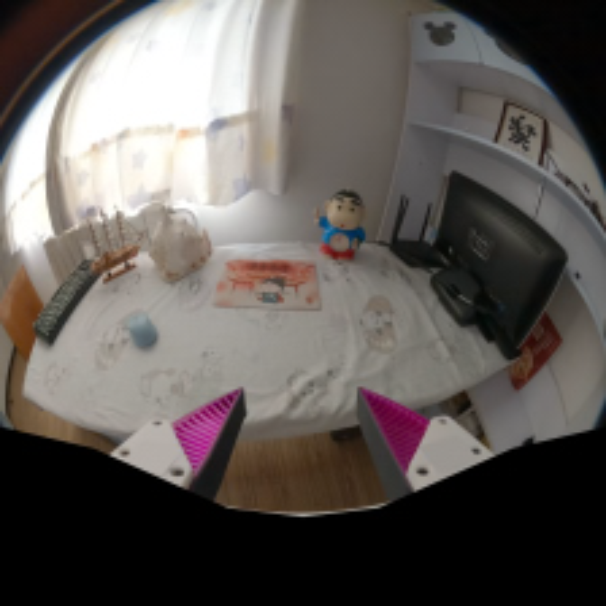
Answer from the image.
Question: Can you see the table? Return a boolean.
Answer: true

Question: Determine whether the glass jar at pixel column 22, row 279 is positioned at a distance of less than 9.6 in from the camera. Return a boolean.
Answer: not in view

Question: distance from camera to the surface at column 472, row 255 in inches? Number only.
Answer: 22.1

